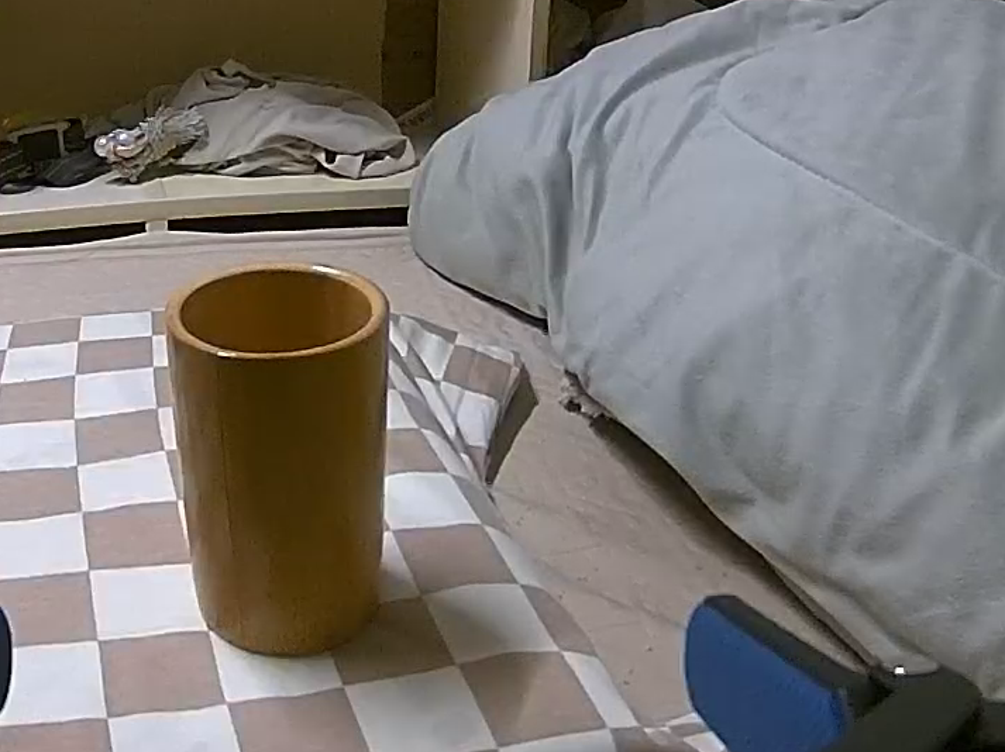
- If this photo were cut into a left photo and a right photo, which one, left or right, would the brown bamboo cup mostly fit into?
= left
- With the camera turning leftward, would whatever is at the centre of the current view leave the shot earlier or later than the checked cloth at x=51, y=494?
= earlier
